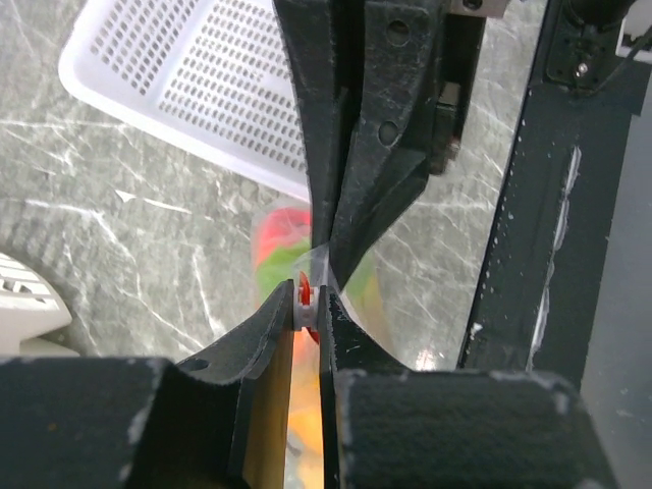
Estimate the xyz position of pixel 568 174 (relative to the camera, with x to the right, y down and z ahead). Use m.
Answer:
(0.270, -0.080, 0.437)

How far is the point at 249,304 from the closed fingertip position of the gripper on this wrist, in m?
0.305

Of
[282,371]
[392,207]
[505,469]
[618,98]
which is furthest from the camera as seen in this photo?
[618,98]

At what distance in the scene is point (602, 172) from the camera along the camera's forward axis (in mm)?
435

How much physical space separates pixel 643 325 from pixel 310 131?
441mm

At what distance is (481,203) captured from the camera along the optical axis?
1.451 feet

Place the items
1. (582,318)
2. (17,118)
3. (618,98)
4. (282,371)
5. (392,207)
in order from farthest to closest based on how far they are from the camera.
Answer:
(17,118) → (618,98) → (582,318) → (392,207) → (282,371)

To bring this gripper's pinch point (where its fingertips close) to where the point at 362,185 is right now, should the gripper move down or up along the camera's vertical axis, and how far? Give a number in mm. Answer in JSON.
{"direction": "up", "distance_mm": 41}

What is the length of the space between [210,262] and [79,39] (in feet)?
0.835

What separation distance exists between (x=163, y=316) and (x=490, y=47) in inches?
19.37

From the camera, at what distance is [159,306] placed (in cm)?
44.7

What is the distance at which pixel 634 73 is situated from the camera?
17.72 inches

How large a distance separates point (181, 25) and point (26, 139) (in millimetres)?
238

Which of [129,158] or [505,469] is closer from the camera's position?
[505,469]

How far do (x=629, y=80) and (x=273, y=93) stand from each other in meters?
0.409

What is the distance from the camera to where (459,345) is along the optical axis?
1.383ft

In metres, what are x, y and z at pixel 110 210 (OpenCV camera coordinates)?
(-0.253, -0.043, 0.468)

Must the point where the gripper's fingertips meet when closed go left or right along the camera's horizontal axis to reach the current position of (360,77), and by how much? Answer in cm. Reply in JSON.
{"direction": "right", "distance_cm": 1.9}

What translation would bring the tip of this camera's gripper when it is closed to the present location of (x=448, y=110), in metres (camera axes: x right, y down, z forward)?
(0.055, -0.072, 0.008)

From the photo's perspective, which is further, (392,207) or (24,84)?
(24,84)

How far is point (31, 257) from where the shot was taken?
46.5 centimetres

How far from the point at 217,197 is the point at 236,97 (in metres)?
0.125

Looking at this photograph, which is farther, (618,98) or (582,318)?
(618,98)

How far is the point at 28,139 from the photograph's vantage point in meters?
0.488

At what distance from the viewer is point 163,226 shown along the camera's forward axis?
18.14 inches

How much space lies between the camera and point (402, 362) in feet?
1.386

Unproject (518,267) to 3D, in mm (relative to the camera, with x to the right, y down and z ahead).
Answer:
(208, 22, 427)
